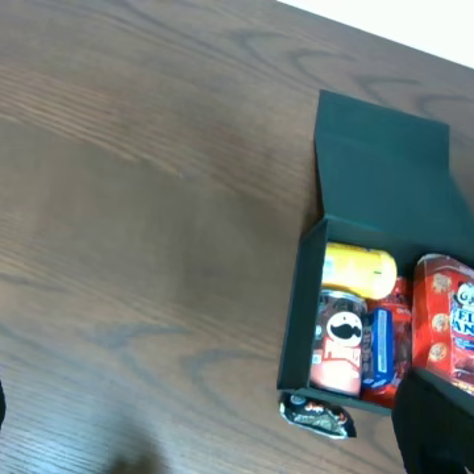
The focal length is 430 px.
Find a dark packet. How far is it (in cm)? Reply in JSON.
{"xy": [319, 416], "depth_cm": 44.8}
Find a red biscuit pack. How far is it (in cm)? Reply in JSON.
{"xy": [448, 311], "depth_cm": 43.7}
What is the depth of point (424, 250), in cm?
47.1
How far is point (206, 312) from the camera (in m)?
0.494
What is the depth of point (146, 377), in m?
0.463
